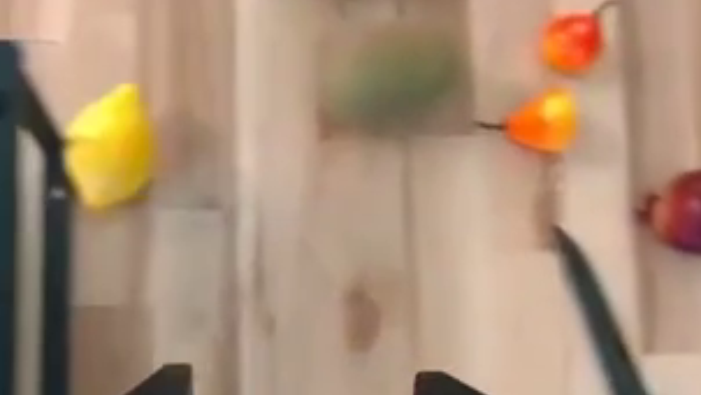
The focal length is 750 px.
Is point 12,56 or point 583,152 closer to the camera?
point 12,56

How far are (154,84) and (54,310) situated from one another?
5.04 inches

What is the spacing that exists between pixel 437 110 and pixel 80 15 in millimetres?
198

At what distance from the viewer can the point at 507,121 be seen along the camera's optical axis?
0.44 m

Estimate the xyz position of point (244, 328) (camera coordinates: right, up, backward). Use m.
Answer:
(-0.054, -0.067, -0.378)

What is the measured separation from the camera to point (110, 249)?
0.37 m

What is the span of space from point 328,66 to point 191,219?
113 millimetres

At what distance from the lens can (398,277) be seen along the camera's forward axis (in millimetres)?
404

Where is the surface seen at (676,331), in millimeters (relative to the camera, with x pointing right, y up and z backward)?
(179, -75, -438)

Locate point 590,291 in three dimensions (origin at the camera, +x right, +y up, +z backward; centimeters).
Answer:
(12.9, -5.3, -42.9)

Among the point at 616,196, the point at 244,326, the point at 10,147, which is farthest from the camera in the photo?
the point at 616,196

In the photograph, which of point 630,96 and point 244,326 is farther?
point 630,96

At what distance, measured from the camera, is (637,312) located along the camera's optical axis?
0.43 meters

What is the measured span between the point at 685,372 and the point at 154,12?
0.35 meters

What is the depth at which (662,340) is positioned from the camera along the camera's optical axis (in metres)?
0.43

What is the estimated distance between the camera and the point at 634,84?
1.522 ft

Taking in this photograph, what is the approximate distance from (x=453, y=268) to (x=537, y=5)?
0.16 meters

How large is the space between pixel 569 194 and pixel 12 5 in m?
0.32

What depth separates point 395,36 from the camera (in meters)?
0.39

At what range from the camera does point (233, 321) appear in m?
0.38

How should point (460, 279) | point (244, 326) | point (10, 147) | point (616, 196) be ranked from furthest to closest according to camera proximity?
point (616, 196) > point (460, 279) > point (244, 326) > point (10, 147)

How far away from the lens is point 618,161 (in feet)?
1.48

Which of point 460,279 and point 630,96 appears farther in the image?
point 630,96
